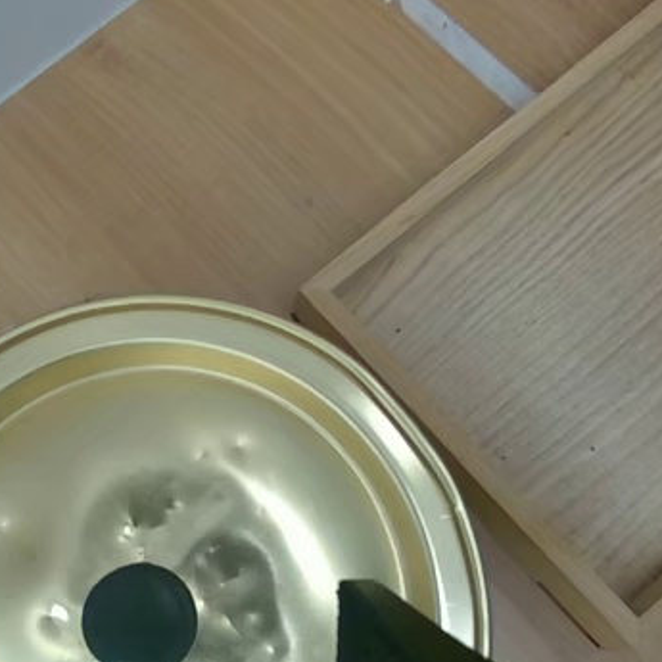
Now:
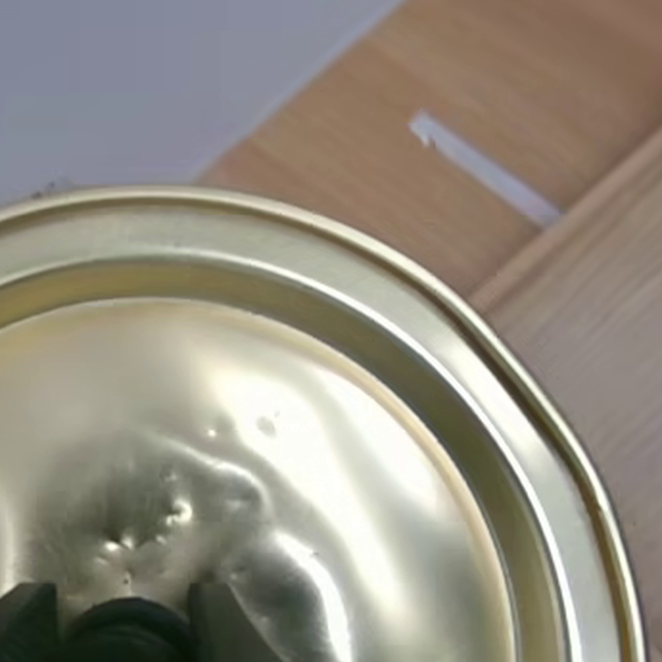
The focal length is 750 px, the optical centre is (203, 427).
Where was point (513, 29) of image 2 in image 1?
out of view
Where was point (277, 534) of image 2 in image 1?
[195, 434]
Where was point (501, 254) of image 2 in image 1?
[466, 137]
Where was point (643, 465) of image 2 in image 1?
[607, 384]
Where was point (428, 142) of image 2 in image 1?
out of view
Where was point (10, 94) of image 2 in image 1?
out of view
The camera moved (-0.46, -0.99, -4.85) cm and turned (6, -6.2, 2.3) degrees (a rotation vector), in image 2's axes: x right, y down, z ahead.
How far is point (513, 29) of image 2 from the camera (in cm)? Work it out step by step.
In image 1: out of view, so can't triangulate
Depth by eye ≈ 37.5 cm
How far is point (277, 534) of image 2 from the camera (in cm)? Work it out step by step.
In image 1: (195, 434)
Lens distortion: small
Without the rotation = (195, 434) rotated by (-6, 6.2, -2.3) degrees = (279, 512)
Parallax in y = 512 − 534 = -22 px
Pixels from centre = 512 − 427 = 85 px
Depth = (focal length × move down − pixels from centre × move ahead) ÷ parallax = (750 × (-0.99) − 85 × (-4.85)) ÷ (-22) = (-742.5 − (-412.25)) ÷ (-22) = -330.25 ÷ (-22) = 15.0 cm
